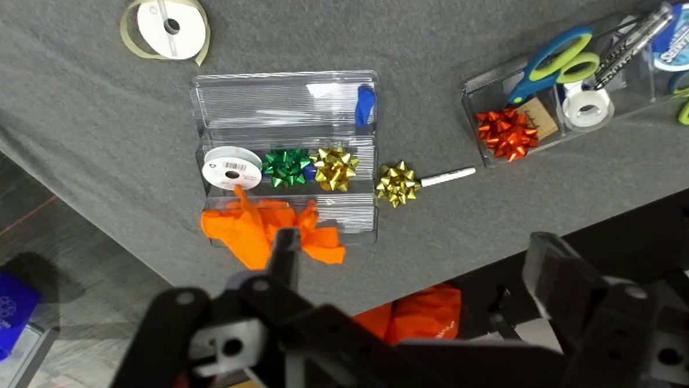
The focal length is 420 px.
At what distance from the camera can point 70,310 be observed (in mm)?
1996

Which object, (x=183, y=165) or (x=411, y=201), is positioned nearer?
(x=183, y=165)

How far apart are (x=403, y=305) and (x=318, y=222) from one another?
121.1cm

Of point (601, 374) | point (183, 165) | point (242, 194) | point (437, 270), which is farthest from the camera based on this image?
point (437, 270)

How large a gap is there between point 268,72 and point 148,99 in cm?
17.8

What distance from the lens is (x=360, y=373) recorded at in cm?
7.8

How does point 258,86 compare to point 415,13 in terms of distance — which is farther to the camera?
point 258,86

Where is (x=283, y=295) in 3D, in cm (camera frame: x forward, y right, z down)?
(11.1, -1.6, 2.7)

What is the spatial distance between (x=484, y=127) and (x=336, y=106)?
8.15 inches

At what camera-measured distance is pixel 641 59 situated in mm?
541

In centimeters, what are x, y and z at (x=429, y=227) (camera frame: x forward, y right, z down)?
(75.9, 15.1, 6.1)

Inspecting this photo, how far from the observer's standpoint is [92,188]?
69.3 cm

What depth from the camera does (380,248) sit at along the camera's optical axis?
78.8 cm

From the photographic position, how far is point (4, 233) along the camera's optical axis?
167.7cm

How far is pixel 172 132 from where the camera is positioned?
0.63 meters

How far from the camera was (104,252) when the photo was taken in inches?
68.98

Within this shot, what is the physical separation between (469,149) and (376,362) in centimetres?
62.2
